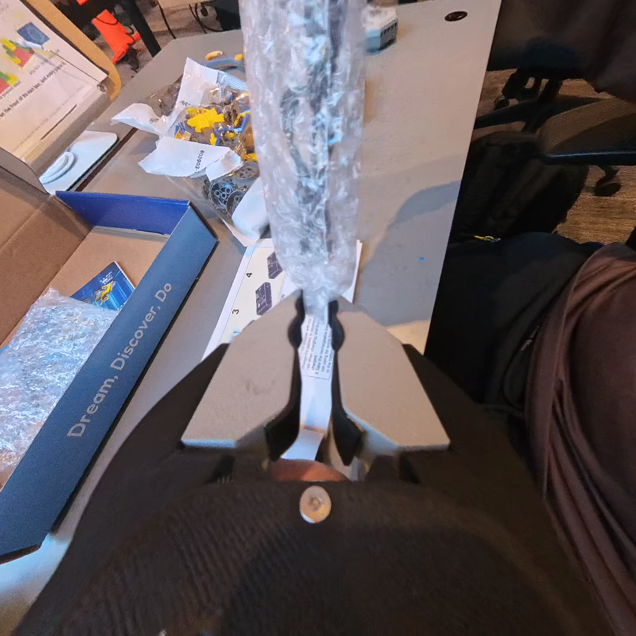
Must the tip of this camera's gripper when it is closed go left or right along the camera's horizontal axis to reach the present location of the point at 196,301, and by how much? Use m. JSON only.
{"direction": "left", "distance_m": 0.134}

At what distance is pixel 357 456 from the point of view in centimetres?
7.5

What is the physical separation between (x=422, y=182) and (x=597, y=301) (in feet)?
0.682

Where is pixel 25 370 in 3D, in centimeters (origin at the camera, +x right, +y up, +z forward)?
(-28.4, -5.1, 25.9)

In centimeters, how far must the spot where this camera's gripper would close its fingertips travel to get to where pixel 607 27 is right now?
25.4

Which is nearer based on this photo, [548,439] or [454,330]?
[548,439]

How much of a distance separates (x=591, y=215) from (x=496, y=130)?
0.515 m

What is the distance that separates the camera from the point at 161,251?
0.844ft

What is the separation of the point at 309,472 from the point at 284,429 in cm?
12.2

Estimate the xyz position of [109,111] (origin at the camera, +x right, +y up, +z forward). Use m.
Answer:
(-0.448, 0.443, 0.574)

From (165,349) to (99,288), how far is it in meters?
0.141

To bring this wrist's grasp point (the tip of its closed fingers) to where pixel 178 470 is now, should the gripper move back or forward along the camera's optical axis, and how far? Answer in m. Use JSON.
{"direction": "back", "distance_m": 0.094}

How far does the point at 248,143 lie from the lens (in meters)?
0.333

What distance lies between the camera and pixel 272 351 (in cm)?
9.1

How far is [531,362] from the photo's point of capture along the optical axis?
0.263 meters

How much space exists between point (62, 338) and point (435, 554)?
35.9cm

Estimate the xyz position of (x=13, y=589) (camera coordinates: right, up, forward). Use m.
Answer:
(-0.234, -0.209, 0.205)

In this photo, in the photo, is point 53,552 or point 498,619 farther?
point 53,552

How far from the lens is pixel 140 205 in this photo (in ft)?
1.009

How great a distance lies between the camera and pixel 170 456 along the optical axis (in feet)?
0.201

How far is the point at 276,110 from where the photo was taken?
0.075 m

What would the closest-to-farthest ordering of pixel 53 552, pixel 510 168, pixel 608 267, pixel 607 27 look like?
pixel 607 27 → pixel 53 552 → pixel 608 267 → pixel 510 168

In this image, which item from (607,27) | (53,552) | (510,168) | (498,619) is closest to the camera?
(498,619)

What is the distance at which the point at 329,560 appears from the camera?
4.3 cm

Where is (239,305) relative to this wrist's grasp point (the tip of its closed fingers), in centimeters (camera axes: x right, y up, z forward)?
(-8.1, -0.2, 12.5)

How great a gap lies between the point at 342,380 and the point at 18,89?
0.621 metres

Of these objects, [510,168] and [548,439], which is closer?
[548,439]
